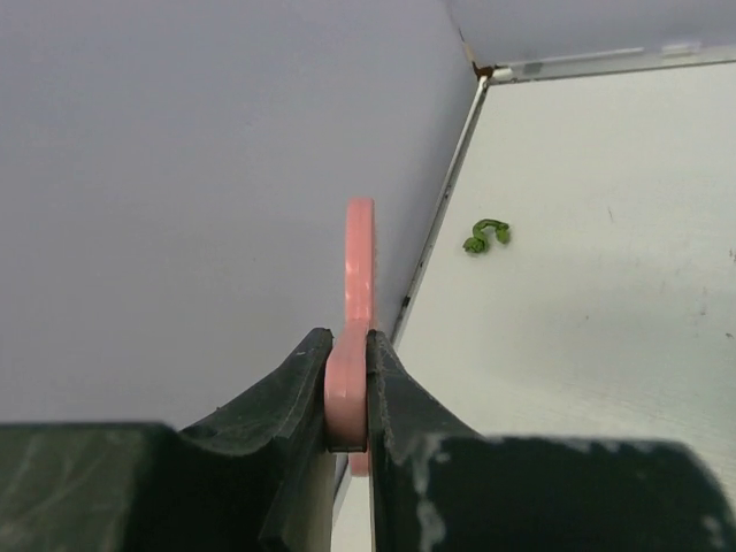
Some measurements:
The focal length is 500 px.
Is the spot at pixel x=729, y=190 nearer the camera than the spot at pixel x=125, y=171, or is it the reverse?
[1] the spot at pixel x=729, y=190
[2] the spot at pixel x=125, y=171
[2]
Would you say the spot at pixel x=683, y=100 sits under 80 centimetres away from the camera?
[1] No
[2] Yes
[2]
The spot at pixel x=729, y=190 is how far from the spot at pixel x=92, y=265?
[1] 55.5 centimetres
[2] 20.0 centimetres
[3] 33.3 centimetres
[1]
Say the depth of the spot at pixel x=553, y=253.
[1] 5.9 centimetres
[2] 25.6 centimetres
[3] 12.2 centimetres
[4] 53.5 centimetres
[4]
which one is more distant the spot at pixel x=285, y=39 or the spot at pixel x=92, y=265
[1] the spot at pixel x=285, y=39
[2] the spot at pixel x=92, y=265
[1]
